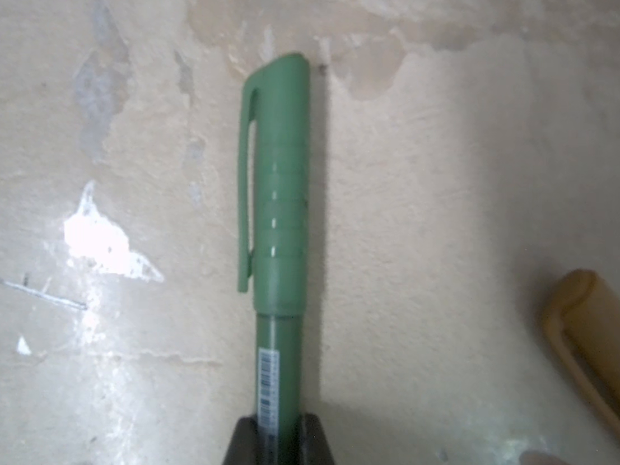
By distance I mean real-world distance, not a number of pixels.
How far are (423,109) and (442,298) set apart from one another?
0.152 ft

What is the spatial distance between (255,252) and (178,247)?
0.023 m

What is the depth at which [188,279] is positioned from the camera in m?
0.098

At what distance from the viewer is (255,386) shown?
91 millimetres

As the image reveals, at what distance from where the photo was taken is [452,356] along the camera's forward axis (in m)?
0.101

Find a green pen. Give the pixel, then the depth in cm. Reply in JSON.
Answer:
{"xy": [278, 362], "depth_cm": 8.7}

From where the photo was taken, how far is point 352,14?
0.101 meters

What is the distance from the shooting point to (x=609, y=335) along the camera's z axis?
9.2 centimetres

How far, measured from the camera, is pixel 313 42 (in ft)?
0.329

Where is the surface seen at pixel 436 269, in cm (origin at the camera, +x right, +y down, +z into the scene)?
(3.2, 0.9, 10.1)

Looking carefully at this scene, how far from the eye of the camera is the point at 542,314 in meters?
0.100

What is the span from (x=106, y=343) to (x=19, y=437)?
1.32 inches

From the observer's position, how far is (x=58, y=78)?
0.097 meters

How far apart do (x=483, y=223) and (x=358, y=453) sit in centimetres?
6.4

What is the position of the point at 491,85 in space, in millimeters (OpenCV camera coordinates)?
(46, -36, 102)
